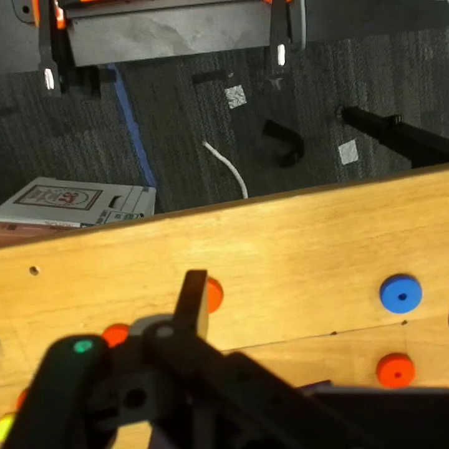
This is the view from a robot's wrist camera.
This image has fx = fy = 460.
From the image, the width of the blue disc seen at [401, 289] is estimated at 4cm.
